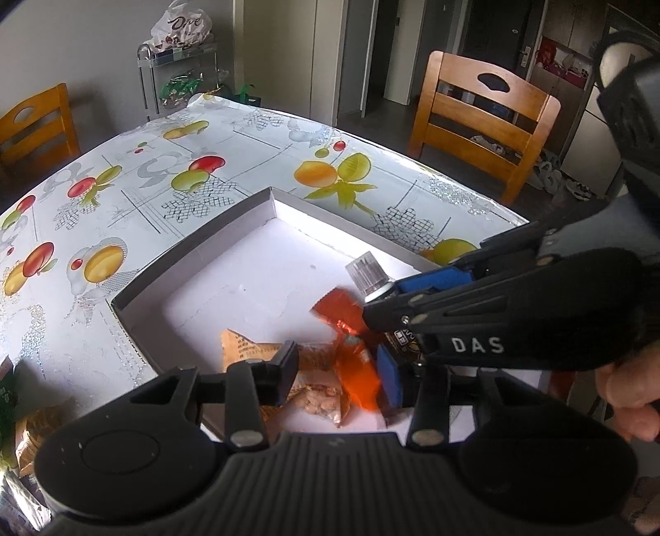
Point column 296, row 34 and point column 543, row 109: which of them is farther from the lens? point column 296, row 34
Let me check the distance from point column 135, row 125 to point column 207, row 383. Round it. around 62 inches
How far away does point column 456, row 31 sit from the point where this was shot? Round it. around 102 inches
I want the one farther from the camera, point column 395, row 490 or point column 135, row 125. point column 135, row 125
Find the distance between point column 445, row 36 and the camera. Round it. around 104 inches
